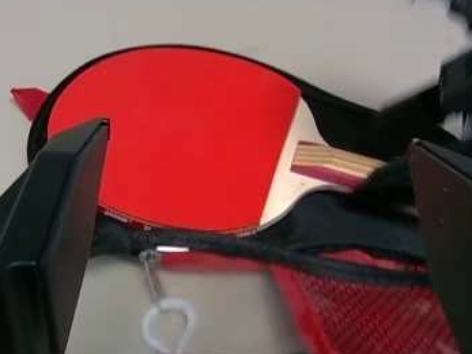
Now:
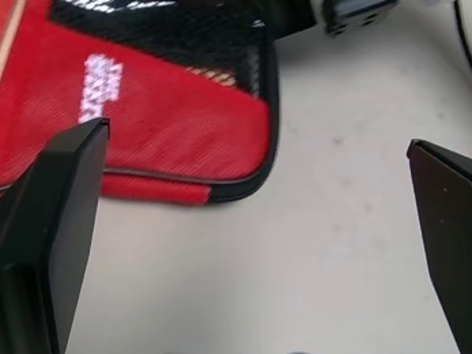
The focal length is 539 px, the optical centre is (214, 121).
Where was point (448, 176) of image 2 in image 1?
on the gripper
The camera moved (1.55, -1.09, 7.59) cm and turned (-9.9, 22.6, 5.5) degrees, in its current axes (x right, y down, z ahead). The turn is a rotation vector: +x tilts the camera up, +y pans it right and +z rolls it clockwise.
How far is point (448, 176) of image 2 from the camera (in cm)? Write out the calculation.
Match in image 1: it moves with the camera, so can't triangulate
Estimated depth ≈ 10.8 cm
